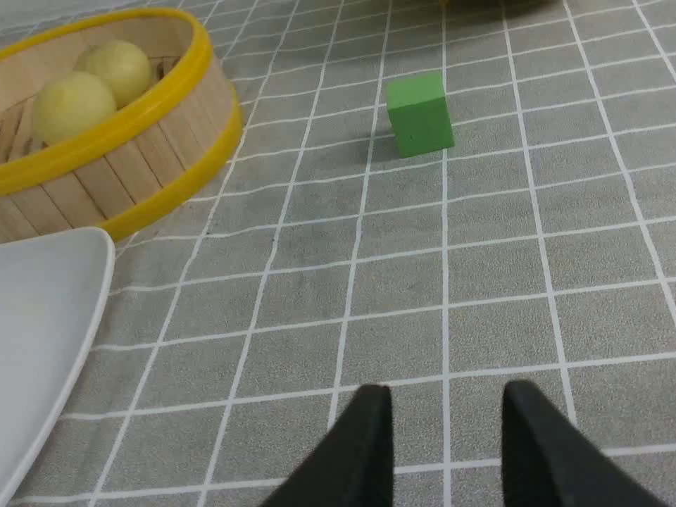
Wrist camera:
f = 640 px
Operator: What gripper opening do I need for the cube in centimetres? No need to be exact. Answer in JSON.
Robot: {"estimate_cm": 4}
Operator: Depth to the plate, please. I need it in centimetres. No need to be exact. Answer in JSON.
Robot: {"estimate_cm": 34}
